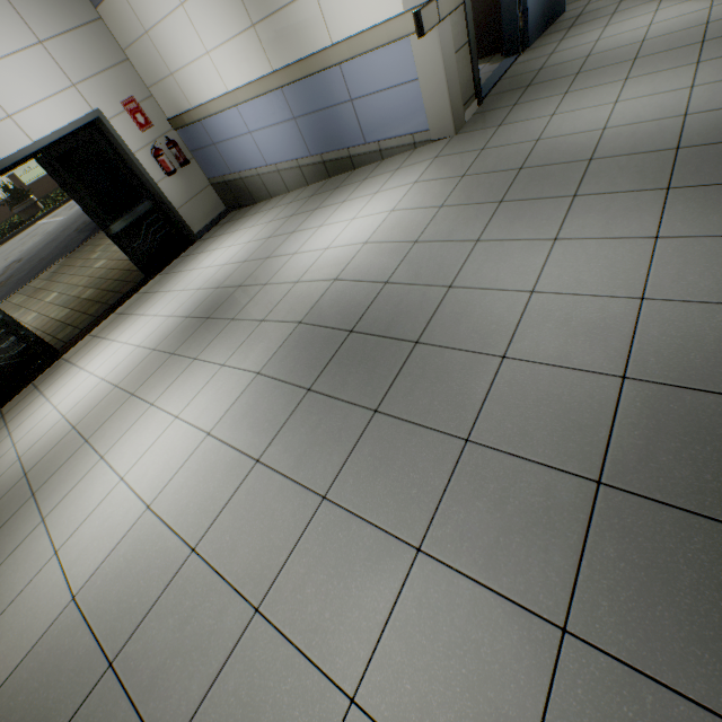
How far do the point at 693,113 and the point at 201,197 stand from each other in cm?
705

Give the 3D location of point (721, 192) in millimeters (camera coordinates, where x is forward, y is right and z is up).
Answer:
(2018, 2014, 943)

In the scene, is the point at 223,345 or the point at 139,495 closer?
the point at 139,495

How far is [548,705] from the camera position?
1.01 metres

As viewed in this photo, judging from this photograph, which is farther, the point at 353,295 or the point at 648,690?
the point at 353,295

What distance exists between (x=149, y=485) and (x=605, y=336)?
2629 mm

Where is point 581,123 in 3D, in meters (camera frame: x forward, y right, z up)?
(3.13, 1.91, 2.06)

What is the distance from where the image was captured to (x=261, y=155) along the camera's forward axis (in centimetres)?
575

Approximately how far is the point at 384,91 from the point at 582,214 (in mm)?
2961

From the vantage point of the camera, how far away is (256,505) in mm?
1793

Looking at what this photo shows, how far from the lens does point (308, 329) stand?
261 cm

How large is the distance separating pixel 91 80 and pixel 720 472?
802cm

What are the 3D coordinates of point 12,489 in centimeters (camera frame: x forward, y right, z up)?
(310, -298, -110)

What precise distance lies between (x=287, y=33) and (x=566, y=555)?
549 centimetres

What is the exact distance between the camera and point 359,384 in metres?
2.08

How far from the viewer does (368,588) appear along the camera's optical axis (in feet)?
4.49

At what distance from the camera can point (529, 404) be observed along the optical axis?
5.29ft

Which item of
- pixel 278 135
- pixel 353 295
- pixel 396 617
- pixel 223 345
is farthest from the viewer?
pixel 278 135

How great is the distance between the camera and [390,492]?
158cm

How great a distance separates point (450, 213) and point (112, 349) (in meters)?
4.37

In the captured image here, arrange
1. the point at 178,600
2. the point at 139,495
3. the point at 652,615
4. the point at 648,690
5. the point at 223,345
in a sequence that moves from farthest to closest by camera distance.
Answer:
the point at 223,345 → the point at 139,495 → the point at 178,600 → the point at 652,615 → the point at 648,690

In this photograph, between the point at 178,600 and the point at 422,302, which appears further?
the point at 422,302

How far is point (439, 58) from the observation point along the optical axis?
354 centimetres
